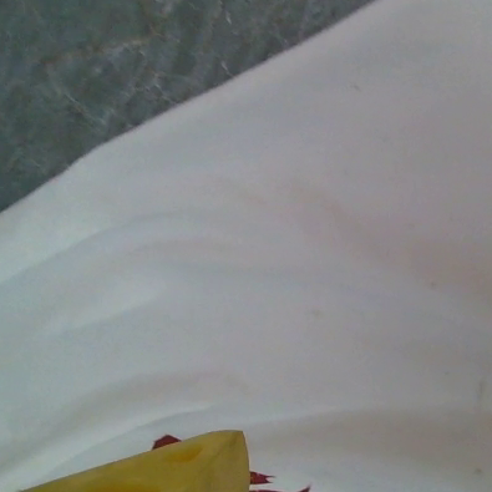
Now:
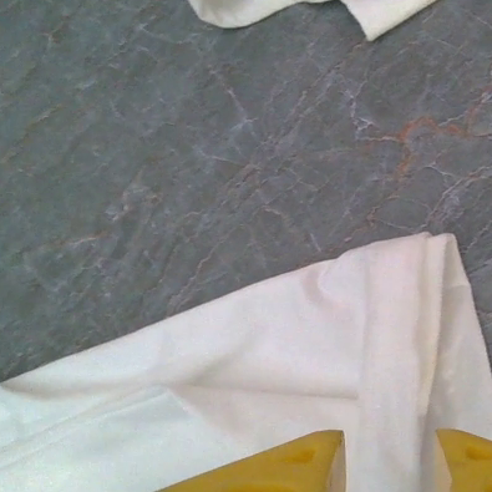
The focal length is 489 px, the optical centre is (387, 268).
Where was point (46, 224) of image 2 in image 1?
[67, 20]
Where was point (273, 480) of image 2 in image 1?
on the gripper
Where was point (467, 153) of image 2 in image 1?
out of view
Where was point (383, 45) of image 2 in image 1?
out of view
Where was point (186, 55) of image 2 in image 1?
out of view
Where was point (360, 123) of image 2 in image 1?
out of view
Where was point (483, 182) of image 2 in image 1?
out of view
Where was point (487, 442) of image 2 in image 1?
on the gripper
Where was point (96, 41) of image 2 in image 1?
out of view
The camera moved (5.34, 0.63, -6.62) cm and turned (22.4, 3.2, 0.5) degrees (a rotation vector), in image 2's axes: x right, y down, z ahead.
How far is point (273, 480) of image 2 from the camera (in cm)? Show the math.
Match in image 1: it moves with the camera, so can't triangulate
Depth ≈ 7.0 cm
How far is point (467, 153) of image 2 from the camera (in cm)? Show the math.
Match in image 1: out of view, so can't triangulate
Depth ≈ 19.9 cm
